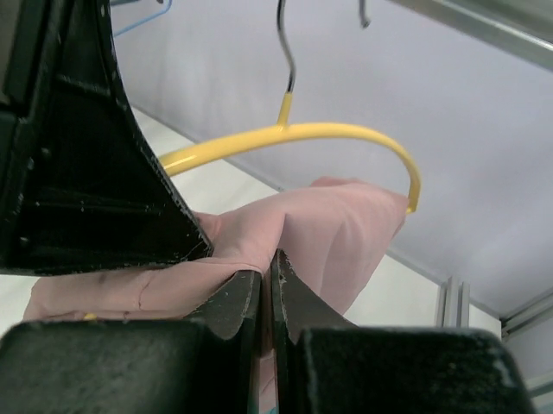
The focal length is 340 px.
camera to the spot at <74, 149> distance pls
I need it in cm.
10.4 cm

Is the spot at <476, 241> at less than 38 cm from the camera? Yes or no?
no

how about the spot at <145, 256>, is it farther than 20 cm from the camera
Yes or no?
no

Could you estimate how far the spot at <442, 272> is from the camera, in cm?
70.7 cm

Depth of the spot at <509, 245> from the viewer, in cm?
61.7 cm

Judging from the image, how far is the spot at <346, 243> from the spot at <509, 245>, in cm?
57.5 cm

